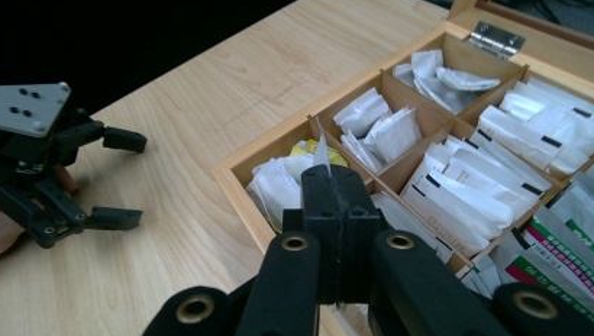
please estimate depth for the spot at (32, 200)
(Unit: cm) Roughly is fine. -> 25cm
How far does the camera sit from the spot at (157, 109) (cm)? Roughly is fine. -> 40cm
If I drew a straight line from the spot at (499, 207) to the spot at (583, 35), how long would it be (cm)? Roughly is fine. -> 14cm
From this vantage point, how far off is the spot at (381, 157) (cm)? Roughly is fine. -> 22cm
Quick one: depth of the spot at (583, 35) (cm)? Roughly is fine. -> 20cm
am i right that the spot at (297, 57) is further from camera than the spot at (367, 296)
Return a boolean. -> True
